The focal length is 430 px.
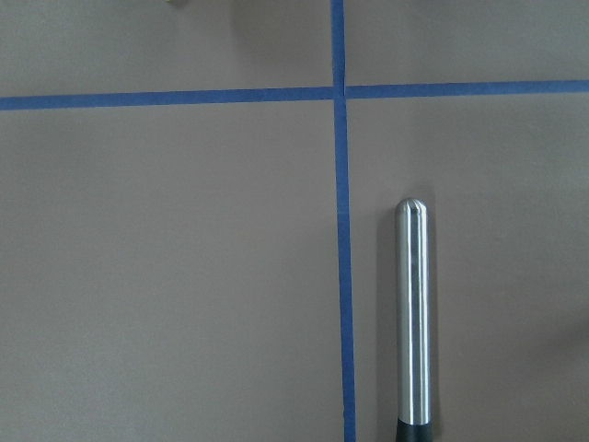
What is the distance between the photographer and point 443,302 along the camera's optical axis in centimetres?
34.7

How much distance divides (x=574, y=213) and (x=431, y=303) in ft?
0.450

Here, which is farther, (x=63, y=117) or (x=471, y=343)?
(x=471, y=343)

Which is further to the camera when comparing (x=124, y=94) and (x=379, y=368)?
(x=379, y=368)

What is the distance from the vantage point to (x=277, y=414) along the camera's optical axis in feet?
1.142

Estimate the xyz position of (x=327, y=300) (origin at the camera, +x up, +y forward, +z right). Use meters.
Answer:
(-0.062, 0.343, 0.026)

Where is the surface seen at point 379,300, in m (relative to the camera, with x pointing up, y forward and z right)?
(-0.062, 0.345, 0.068)

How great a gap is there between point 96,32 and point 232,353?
0.881 feet

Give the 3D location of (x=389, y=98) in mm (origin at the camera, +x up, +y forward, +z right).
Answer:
(98, 334, 74)

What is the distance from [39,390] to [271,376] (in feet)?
0.608

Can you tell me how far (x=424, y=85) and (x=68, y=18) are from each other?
27.6cm

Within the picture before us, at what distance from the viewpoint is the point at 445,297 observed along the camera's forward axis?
1.137 feet

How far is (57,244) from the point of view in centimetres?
33.3

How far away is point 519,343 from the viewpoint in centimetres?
35.1

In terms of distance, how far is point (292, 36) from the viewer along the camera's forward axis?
32.8 cm

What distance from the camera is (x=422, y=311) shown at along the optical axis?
333 mm

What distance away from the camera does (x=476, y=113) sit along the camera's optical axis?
13.27 inches

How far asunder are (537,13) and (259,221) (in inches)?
10.69

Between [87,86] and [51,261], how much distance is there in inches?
5.44

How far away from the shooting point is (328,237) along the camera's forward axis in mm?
340
